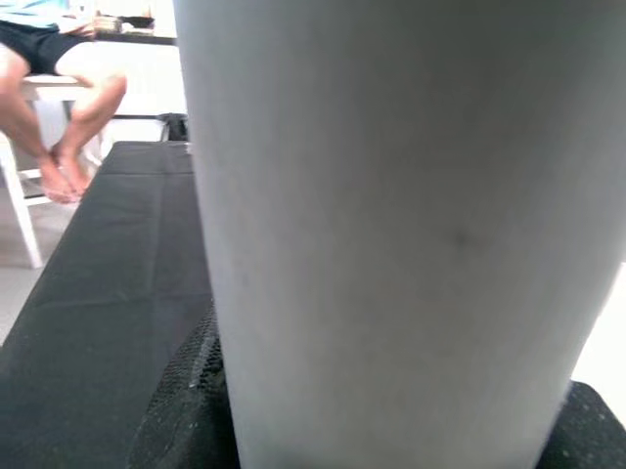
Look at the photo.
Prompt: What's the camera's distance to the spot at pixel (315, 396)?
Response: 6.2cm

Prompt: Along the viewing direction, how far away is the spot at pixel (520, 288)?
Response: 5.3cm

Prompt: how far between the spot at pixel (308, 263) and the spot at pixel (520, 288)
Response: 2.9cm

